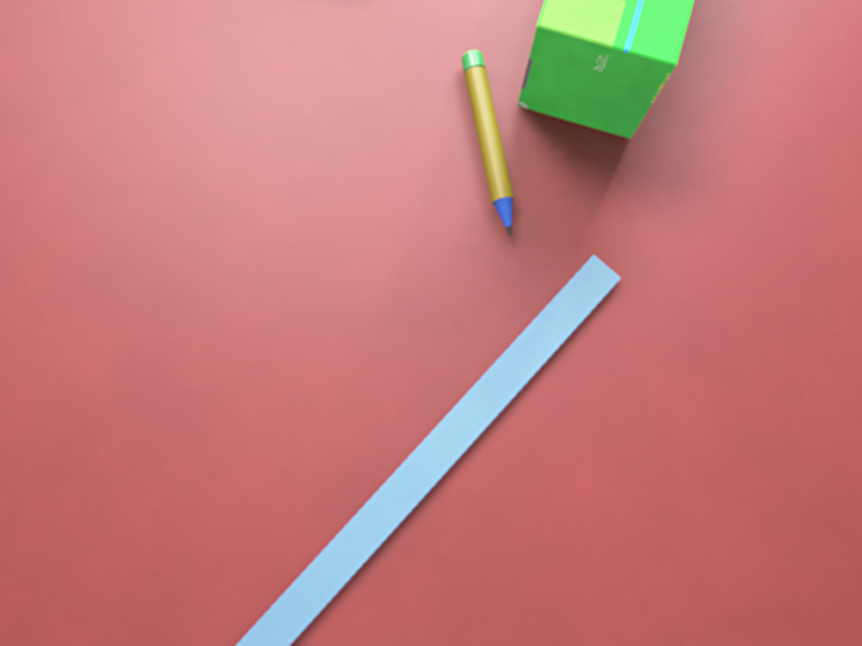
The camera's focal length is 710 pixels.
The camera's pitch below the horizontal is 79 degrees.
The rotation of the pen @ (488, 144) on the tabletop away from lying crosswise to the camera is 80 degrees.
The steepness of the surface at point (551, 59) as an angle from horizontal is 90 degrees.
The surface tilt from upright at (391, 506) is 90 degrees.
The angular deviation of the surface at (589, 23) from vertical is 90 degrees.
